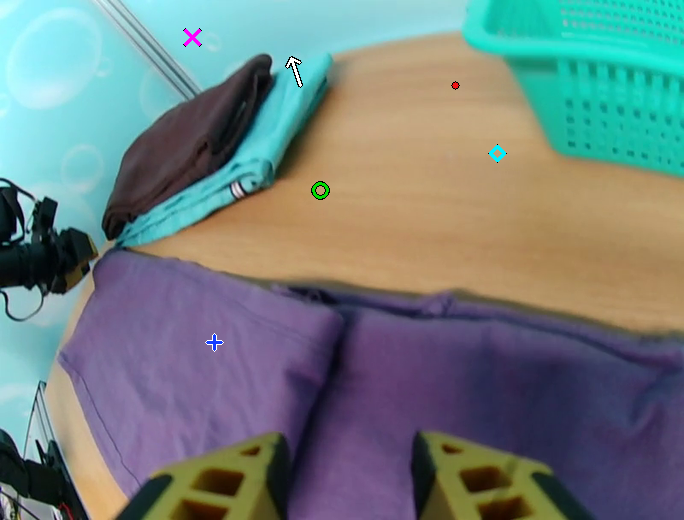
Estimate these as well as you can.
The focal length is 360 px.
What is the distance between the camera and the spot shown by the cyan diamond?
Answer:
23.2 cm
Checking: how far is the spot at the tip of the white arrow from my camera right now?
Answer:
53.8 cm
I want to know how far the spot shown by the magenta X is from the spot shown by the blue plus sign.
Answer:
63.5 cm
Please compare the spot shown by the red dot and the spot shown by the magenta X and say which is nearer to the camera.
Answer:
The spot shown by the red dot
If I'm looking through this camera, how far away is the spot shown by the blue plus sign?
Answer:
25.0 cm
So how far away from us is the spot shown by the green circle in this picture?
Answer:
30.0 cm
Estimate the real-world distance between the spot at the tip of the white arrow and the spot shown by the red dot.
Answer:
37.2 cm
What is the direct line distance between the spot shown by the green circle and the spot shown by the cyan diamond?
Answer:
14.8 cm
